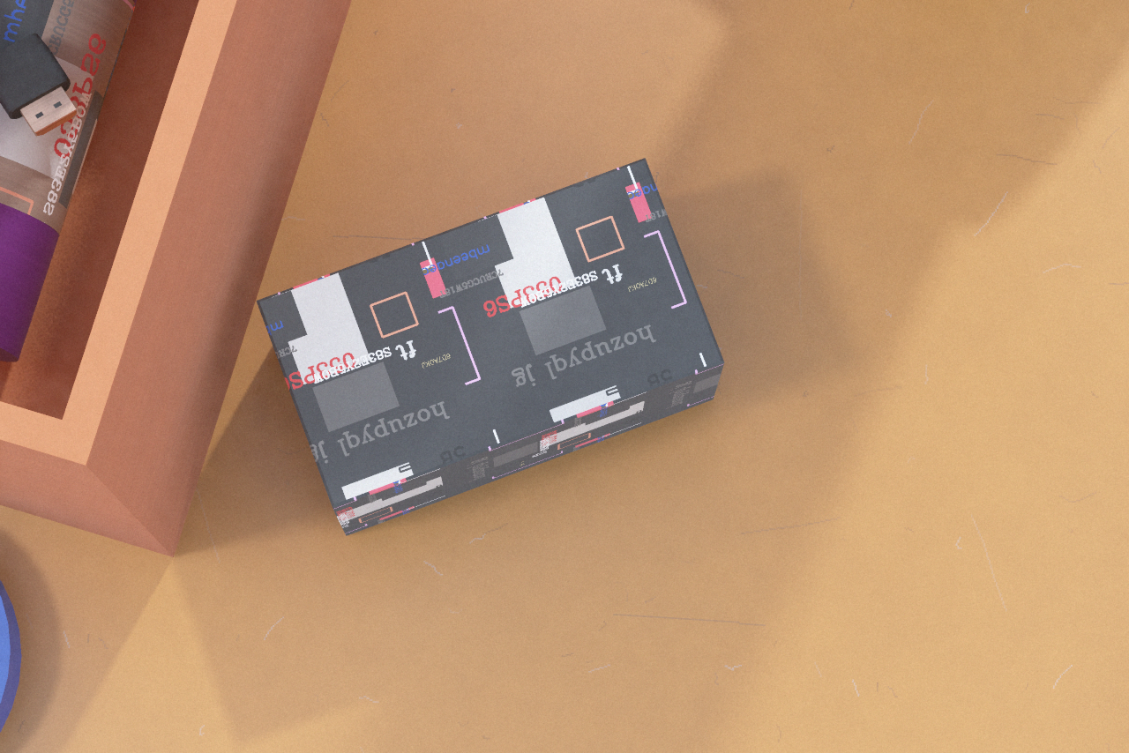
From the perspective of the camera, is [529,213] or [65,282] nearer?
[529,213]

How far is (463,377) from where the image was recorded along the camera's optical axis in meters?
1.071

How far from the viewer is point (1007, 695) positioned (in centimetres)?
113.3

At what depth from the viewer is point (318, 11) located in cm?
109.8

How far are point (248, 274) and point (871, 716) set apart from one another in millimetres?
233

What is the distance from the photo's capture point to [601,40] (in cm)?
116.4

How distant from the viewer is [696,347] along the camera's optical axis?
1.073m

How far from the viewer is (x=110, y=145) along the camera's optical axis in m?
1.155

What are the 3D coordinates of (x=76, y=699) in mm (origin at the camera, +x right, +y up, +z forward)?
(-149, -99, 1131)

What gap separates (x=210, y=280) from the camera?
1040 mm

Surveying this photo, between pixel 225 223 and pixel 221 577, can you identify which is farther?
pixel 221 577

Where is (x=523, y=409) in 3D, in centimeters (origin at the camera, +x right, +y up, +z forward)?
(-1.2, -1.0, 107.0)

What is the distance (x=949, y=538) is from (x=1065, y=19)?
16.9cm

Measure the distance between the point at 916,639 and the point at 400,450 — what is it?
18.0 centimetres

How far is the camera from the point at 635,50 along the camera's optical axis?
116.3cm

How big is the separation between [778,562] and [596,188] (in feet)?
0.455
